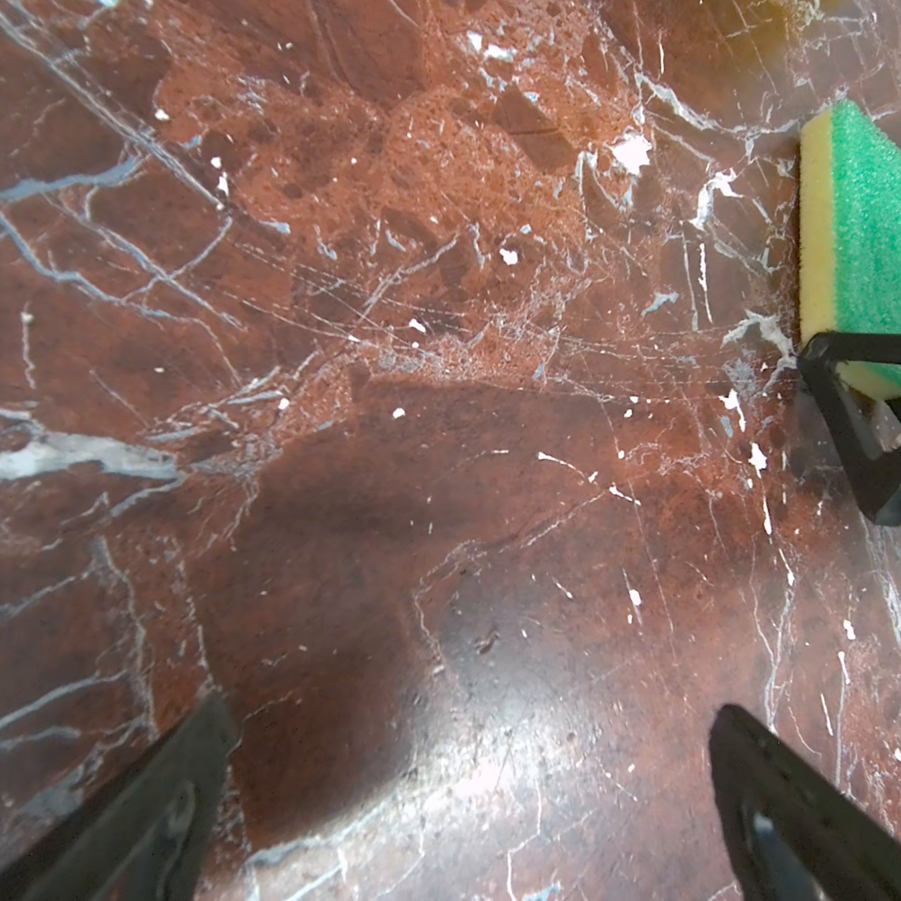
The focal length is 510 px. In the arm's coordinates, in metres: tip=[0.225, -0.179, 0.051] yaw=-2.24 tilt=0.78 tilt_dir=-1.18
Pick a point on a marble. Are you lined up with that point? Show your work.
Marble: pixel (270, 329)
Where the gripper would land if lowered straight down: (394, 684)
Gap right in the image ≈ -0.036 m
Gap up in the image ≈ 0.085 m
Image right, in the arm's axes = (cos(yaw), sin(yaw)) = (cos(-2.24), sin(-2.24)) = (-0.620, -0.784)
Image up, in the arm's axes = (-sin(yaw), cos(yaw)) = (0.784, -0.620)
Move = gap right * image right + gap up * image up = -0.036 * (-0.620, -0.784) + 0.085 * (0.784, -0.620) = (0.089, -0.024) m
Goal = tip + move = (0.225, -0.179) + (0.089, -0.024) = (0.314, -0.203) m
Distance to move = sqrt(0.089^2 + (-0.024)^2) = 0.092 m
Lined up (within 0.02 m)? 0.092 >= 0.02, so no
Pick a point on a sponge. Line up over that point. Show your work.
Sponge: pixel (861, 185)
Where the gripper would land if lowered straight down: (394, 684)
Gap right in the image ≈ 0.207 m
Gap up in the image ≈ 0.184 m
Image right, in the arm's axes = (cos(yaw), sin(yaw)) = (cos(-2.24), sin(-2.24)) = (-0.620, -0.784)
Image up, in the arm's axes = (-sin(yaw), cos(yaw)) = (0.784, -0.620)
Move = gap right * image right + gap up * image up = 0.207 * (-0.620, -0.784) + 0.184 * (0.784, -0.620) = (0.016, -0.276) m
Goal = tip + move = (0.225, -0.179) + (0.016, -0.276) = (0.241, -0.455) m
Distance to move = sqrt(0.016^2 + (-0.276)^2) = 0.276 m
Already lined up (within 0.02 m)? 0.276 >= 0.02, so no
